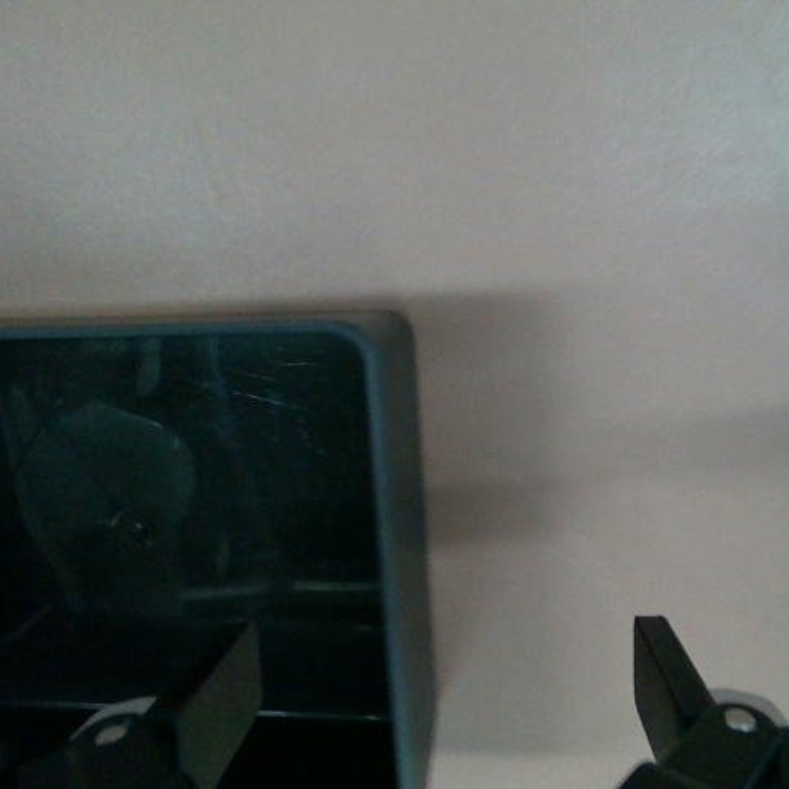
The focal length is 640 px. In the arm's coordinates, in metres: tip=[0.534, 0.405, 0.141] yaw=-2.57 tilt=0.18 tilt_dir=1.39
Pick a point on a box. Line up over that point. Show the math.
Box: at (173, 480)
Going straight down, the gripper lands at: (500, 448)
Offset right in the image: about -0.155 m
Offset up in the image: about -0.014 m
Image right, in the arm's axes = (cos(yaw), sin(yaw)) = (cos(-2.57), sin(-2.57)) = (-0.841, -0.541)
Image up, in the arm's axes = (-sin(yaw), cos(yaw)) = (0.541, -0.841)
Move = offset right * image right + offset up * image up = -0.155 * (-0.841, -0.541) + (-0.014) * (0.541, -0.841) = (0.123, 0.096) m
New position = tip + move = (0.534, 0.405) + (0.123, 0.096) = (0.657, 0.501) m
Distance to move = sqrt(0.123^2 + 0.096^2) = 0.156 m
Lined up to begin with (within 0.02 m)? 0.156 >= 0.02, so no
